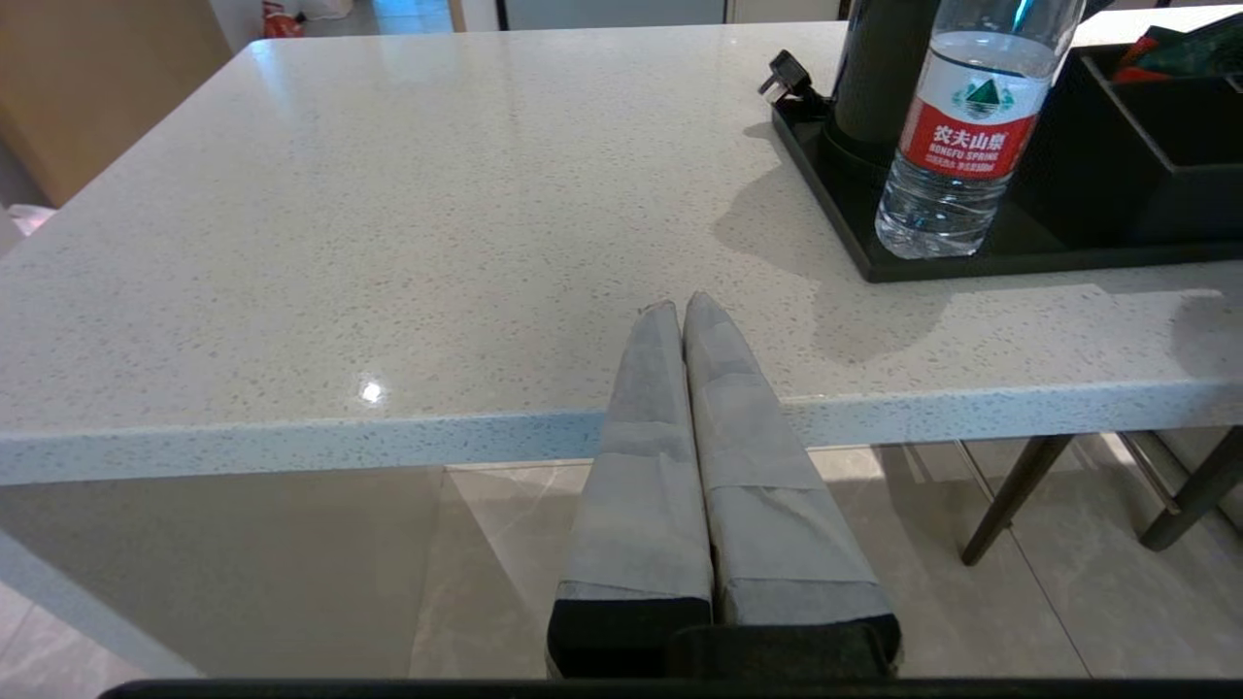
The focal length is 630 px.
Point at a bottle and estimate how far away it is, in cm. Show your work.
Pixel: (998, 45)
Edges: (914, 97), (1026, 142)
Size in the image = √((1026 − 914)² + (142 − 97)²) = 121 px
Actual size ≈ 5.9 cm
Depth = focal length × actual size ÷ size in the image = 630 × 5.9 ÷ 121 = 30.7 cm
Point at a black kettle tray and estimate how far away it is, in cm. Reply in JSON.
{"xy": [1024, 249], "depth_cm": 37.8}
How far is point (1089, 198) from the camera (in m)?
0.382
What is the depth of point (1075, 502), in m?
1.224
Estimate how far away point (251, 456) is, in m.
0.306
